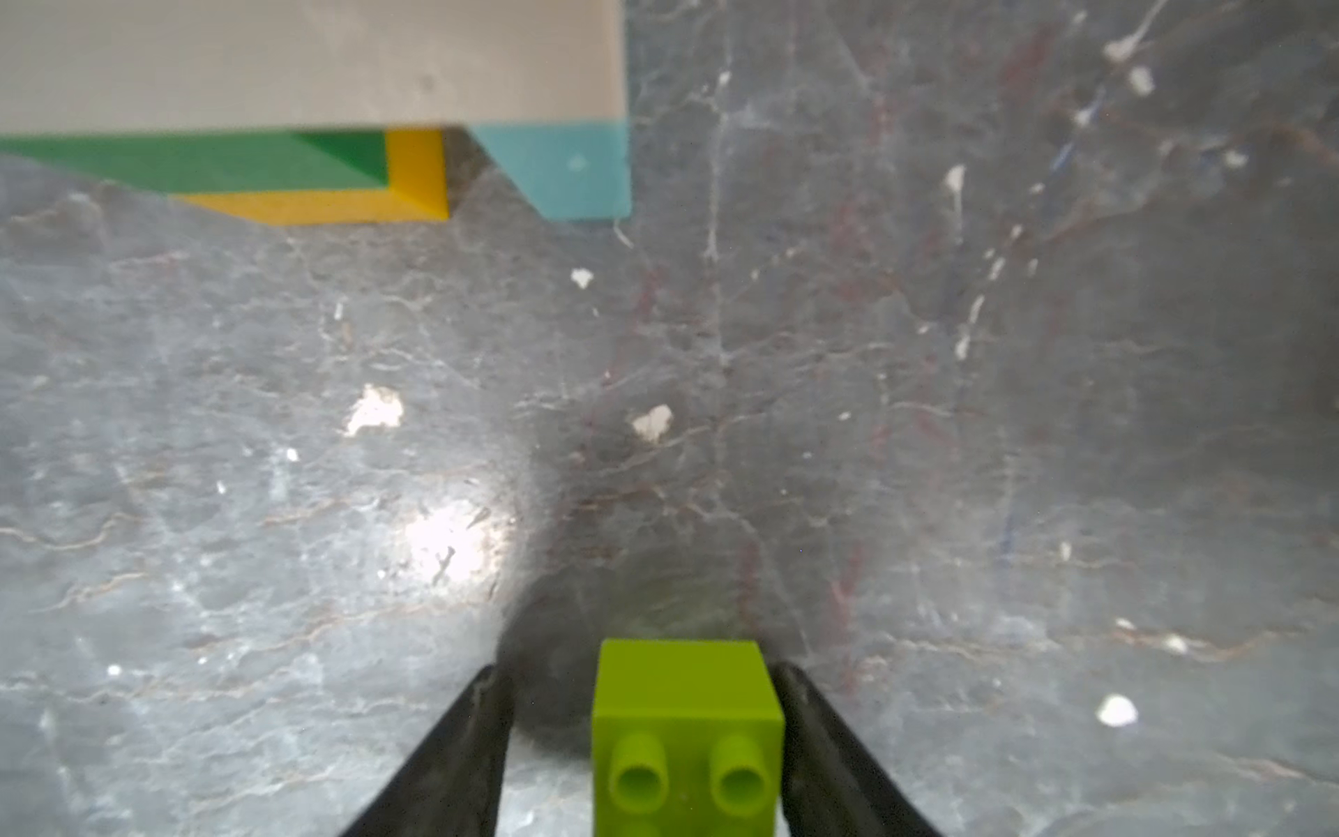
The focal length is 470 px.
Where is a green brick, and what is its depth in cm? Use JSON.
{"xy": [685, 719], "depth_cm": 7.6}
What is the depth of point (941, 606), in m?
0.090
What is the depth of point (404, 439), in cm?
8.5
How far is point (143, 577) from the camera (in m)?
0.090
